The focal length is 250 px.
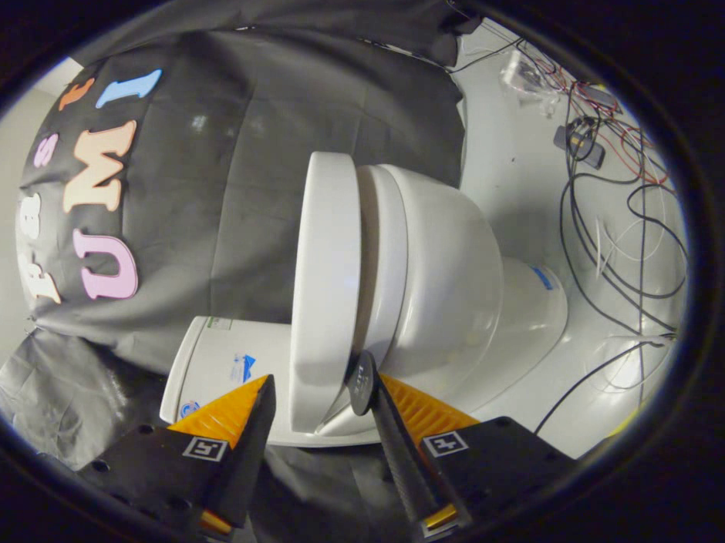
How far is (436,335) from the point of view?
153 mm

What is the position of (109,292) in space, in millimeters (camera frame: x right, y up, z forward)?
(-892, -77, 559)

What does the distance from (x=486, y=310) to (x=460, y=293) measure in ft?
0.100

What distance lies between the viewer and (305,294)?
128mm

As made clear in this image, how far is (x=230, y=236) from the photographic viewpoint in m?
0.638

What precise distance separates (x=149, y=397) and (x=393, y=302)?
3.175 feet

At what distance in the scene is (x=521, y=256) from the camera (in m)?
0.456

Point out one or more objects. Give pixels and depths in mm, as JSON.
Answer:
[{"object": "toilet lid", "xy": [325, 285], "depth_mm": 130}, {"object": "pale floor", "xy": [512, 192], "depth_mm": 485}, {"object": "tank", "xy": [227, 362], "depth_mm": 432}]

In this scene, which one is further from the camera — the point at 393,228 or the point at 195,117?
the point at 195,117

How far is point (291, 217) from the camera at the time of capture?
0.662 metres

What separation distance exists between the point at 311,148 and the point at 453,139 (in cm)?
42.9

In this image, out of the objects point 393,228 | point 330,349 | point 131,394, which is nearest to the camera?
point 330,349

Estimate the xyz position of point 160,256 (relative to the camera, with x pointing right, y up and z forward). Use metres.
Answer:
(-0.614, 0.062, 0.593)

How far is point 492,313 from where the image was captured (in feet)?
0.557

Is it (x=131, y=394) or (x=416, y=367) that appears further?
(x=131, y=394)

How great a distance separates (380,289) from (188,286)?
2.428 feet

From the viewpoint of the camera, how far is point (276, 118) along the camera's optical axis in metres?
0.565

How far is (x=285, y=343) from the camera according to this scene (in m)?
0.511
